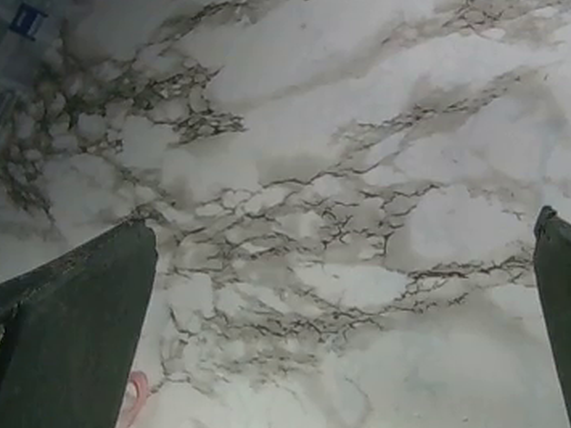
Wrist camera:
Give the depth of the point at <515, 351> relative to the camera. Report lengths in centimeters. -> Roughly 31.3 centimetres.
What's the straight distance from the point at <140, 69> over to the point at <433, 312>? Report lengths in centimeters. -> About 31.6 centimetres apart.
From where this photo was taken, how far away is the point at <221, 44>? Report lengths in centimeters. -> About 47.4 centimetres.
nearer the camera? the point at <140, 69> or the point at <401, 10> -> The point at <401, 10> is the nearer one.
